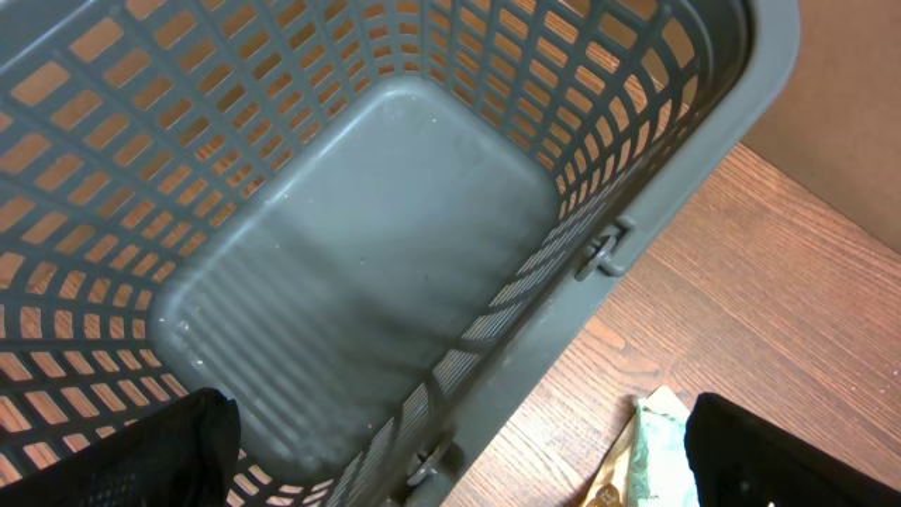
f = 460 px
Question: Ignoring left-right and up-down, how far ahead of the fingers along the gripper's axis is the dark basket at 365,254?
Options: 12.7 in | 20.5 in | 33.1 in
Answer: 12.7 in

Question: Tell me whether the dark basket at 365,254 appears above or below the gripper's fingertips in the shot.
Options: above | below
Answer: above

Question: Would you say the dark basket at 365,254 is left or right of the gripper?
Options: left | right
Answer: left

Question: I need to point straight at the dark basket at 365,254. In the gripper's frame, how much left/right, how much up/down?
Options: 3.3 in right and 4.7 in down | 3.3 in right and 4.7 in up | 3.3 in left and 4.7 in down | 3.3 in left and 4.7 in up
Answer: 3.3 in left and 4.7 in down

